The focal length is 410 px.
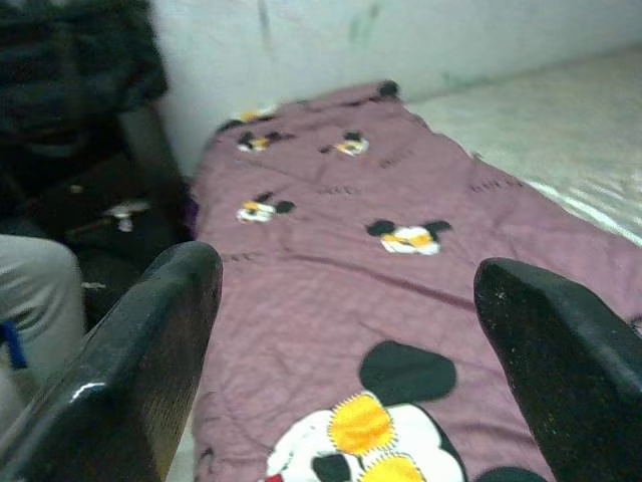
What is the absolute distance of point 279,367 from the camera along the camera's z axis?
0.52m

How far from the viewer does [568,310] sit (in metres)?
0.07

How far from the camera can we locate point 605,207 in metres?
0.70

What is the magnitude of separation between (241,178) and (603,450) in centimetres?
101.4

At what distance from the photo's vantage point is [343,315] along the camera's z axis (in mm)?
572

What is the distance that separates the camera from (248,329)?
587 millimetres

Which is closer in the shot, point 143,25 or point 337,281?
point 337,281

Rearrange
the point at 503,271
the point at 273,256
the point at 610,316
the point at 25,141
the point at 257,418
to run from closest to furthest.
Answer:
the point at 610,316 < the point at 503,271 < the point at 257,418 < the point at 273,256 < the point at 25,141

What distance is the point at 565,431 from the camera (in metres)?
0.07

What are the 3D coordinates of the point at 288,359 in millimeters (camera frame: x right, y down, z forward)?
(-45, 153, 528)

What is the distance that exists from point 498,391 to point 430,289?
6.95 inches

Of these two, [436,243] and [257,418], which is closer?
[257,418]

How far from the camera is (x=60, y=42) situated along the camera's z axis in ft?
2.78

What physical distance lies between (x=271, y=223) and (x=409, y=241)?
0.29 meters

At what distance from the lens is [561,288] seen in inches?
2.90

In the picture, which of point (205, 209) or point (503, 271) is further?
point (205, 209)

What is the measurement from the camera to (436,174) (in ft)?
2.82

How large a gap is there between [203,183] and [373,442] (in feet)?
2.90

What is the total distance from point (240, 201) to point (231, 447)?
0.58 m

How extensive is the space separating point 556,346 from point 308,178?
911 millimetres

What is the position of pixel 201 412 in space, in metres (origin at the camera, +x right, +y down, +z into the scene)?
(-0.154, 0.216, 0.517)

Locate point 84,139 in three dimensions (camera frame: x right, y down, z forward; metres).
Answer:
(-0.546, -0.233, 0.937)

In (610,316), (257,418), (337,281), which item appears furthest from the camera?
(337,281)
